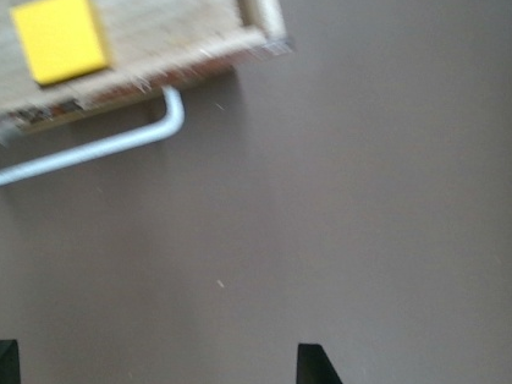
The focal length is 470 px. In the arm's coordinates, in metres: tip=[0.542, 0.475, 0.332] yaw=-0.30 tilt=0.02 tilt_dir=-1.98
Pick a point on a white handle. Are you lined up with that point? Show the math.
White handle: pixel (168, 126)
Spot straight below the gripper: (180, 196)
Error right in the image ≈ -0.005 m
Error up in the image ≈ 0.075 m
Image right, in the arm's axes = (cos(yaw), sin(yaw)) = (cos(-0.30), sin(-0.30)) = (0.955, -0.296)
Image up, in the arm's axes = (-sin(yaw), cos(yaw)) = (0.296, 0.955)
Move = error right × image right + error up × image up = -0.005 × (0.955, -0.296) + 0.075 × (0.296, 0.955) = (0.017, 0.073) m
Goal = tip + move = (0.542, 0.475) + (0.017, 0.073) = (0.559, 0.548) m
Distance to move = √(0.017² + 0.073²) = 0.075 m
Lined up (within 0.02 m)? 0.075 ≥ 0.02, so no
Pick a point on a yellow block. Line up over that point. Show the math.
Yellow block: pixel (59, 27)
Spot straight below the gripper: (180, 196)
Error right in the image ≈ -0.081 m
Error up in the image ≈ 0.146 m
Image right, in the arm's axes = (cos(yaw), sin(yaw)) = (cos(-0.30), sin(-0.30)) = (0.955, -0.296)
Image up, in the arm's axes = (-sin(yaw), cos(yaw)) = (0.296, 0.955)
Move = error right × image right + error up × image up = -0.081 × (0.955, -0.296) + 0.146 × (0.296, 0.955) = (-0.034, 0.163) m
Goal = tip + move = (0.542, 0.475) + (-0.034, 0.163) = (0.508, 0.638) m
Distance to move = √((-0.034)² + 0.163²) = 0.167 m
Already lined up (within 0.02 m)? 0.167 ≥ 0.02, so no
